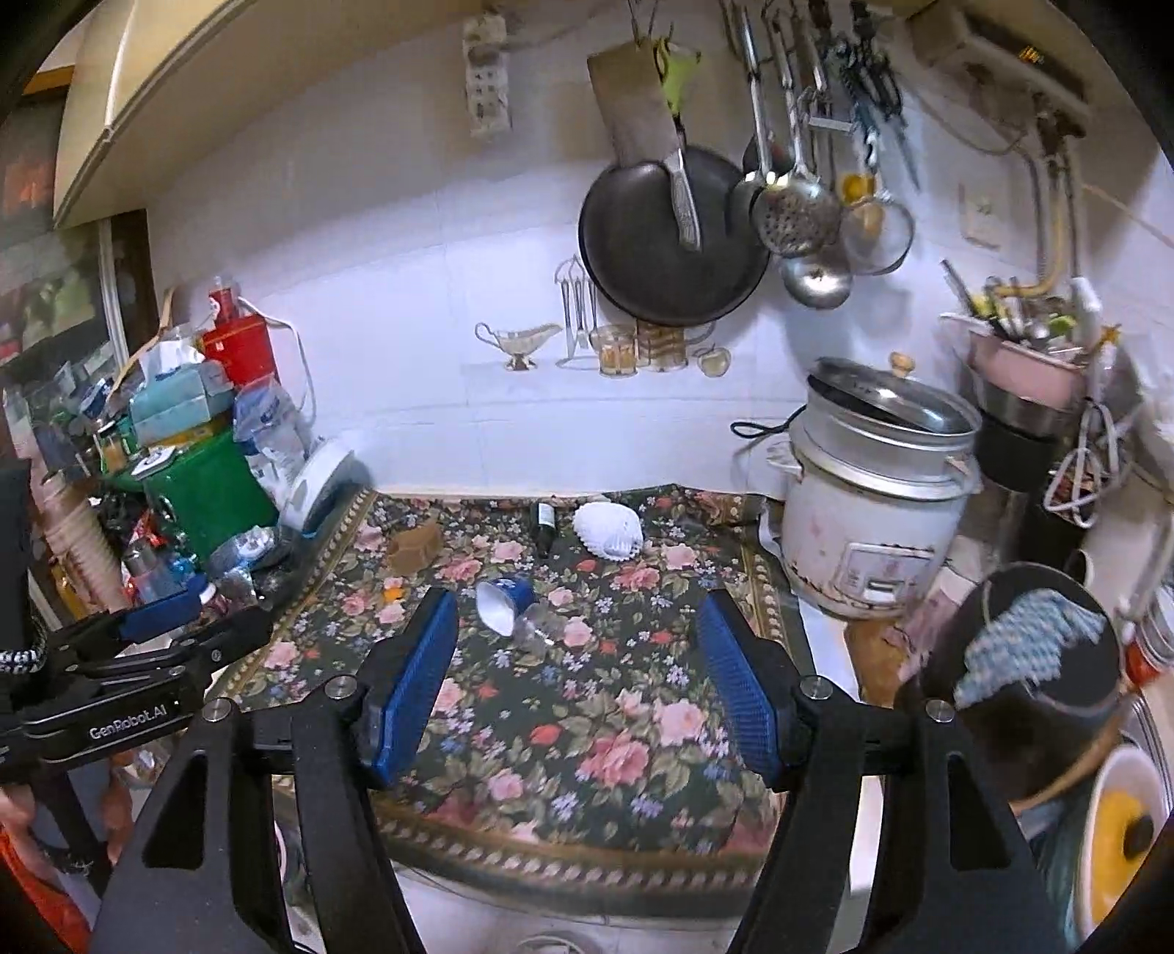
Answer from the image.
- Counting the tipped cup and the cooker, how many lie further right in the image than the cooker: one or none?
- none
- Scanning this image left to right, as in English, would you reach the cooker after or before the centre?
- after
